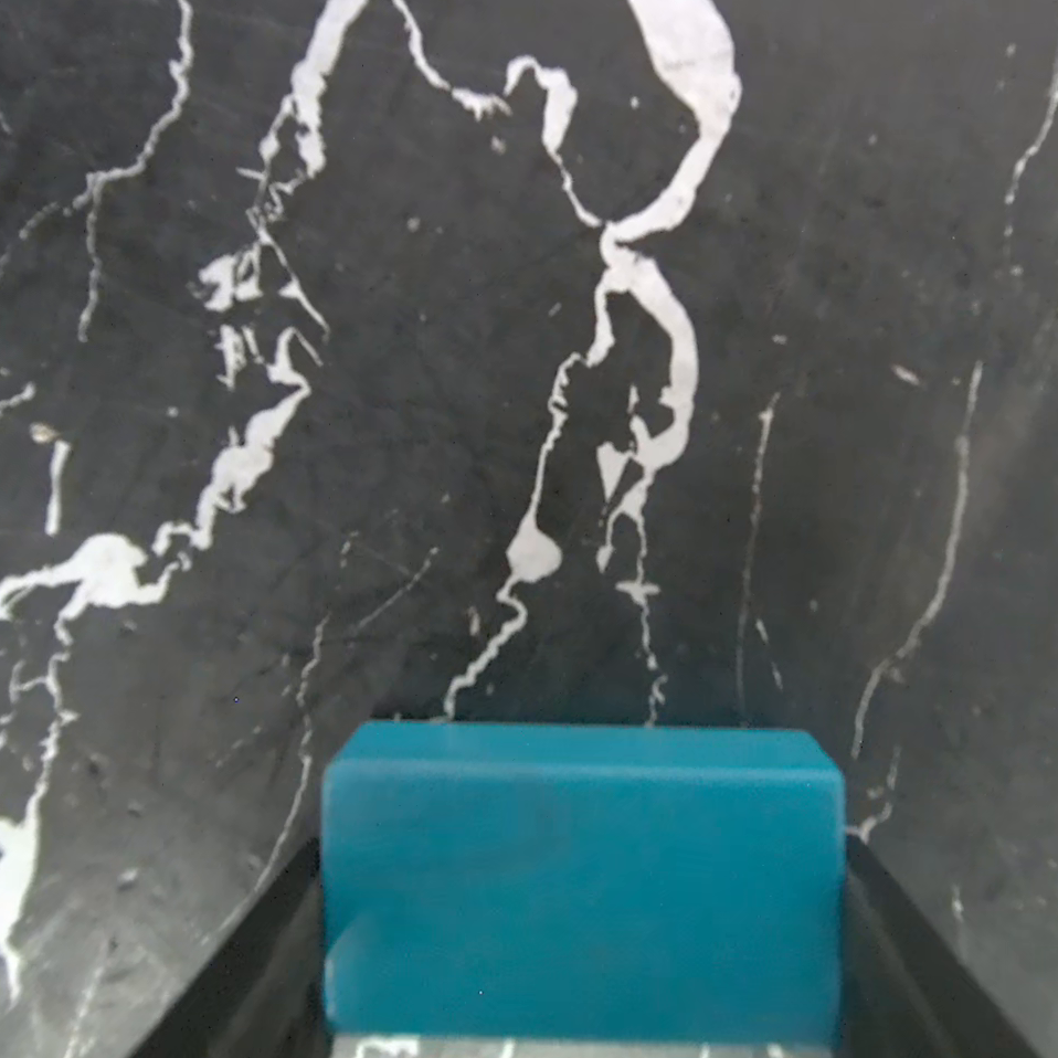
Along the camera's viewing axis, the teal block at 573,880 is 8.2 centimetres out.
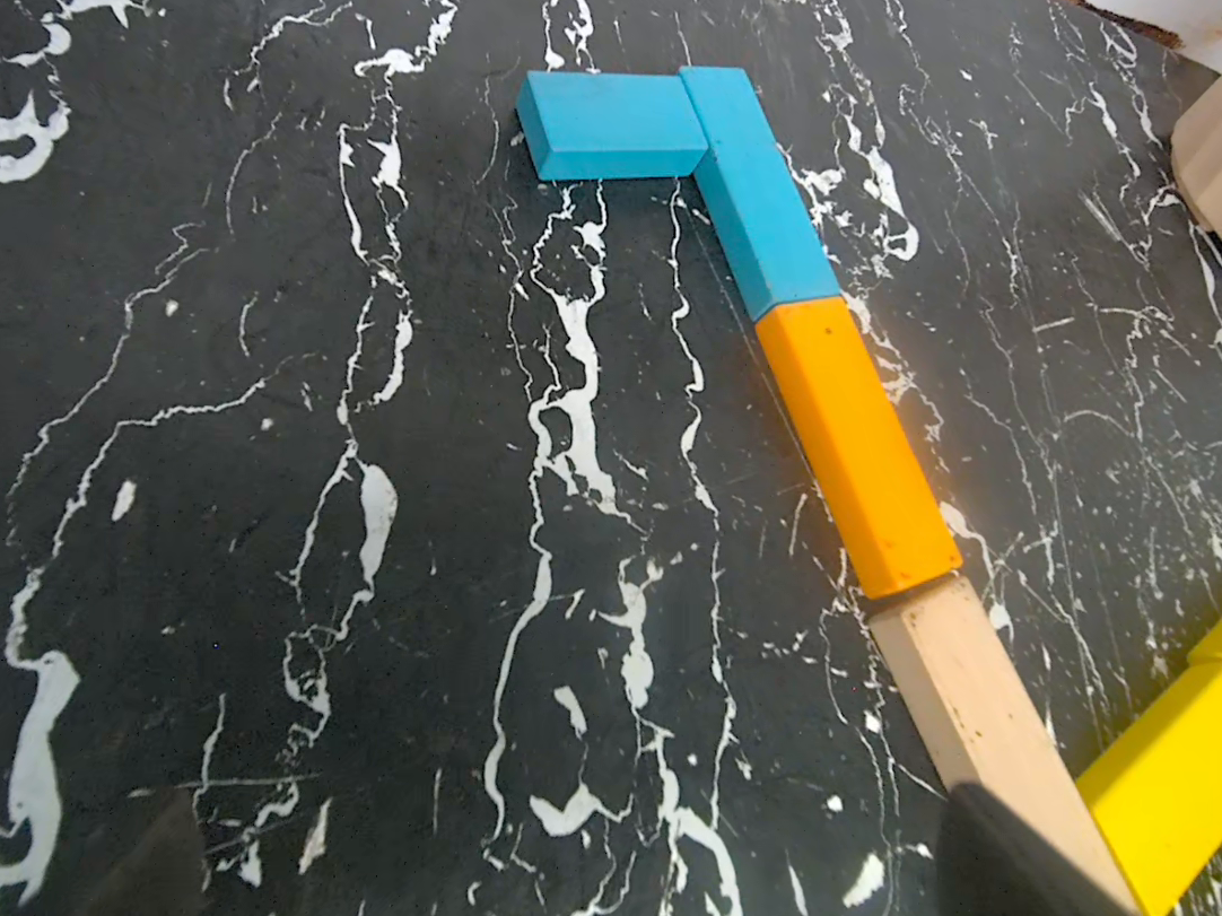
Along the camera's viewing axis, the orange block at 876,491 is 22.1 centimetres out.
